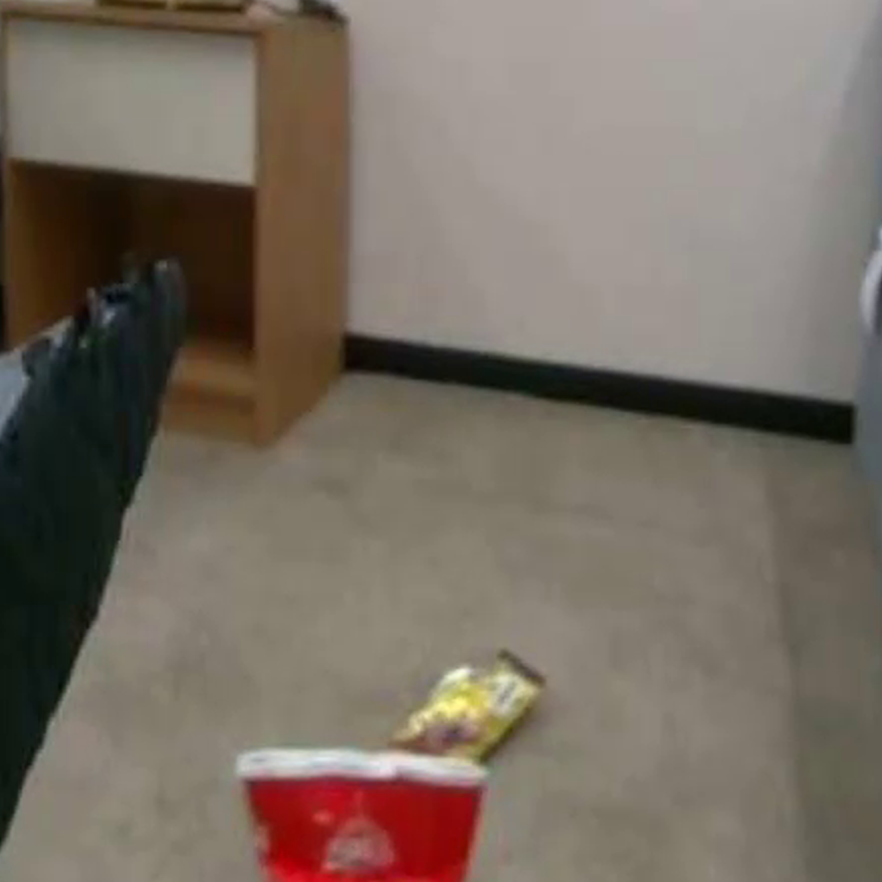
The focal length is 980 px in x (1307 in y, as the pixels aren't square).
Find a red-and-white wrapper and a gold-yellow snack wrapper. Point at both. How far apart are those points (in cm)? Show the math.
Red-and-white wrapper: at (366, 834), depth ~ 67.5 cm
Gold-yellow snack wrapper: at (475, 708), depth ~ 85.5 cm
Gap across the image ~ 7.0 cm
Depth gap = 85.5 - 67.5 = 18.0 cm
Total distance = sqrt(gap across the image**2 + depth gap**2) = sqrt(7.0**2 + 18.0**2) = 19.3 cm
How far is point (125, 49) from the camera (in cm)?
128.7
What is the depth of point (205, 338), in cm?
147.8
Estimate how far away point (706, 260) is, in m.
1.519
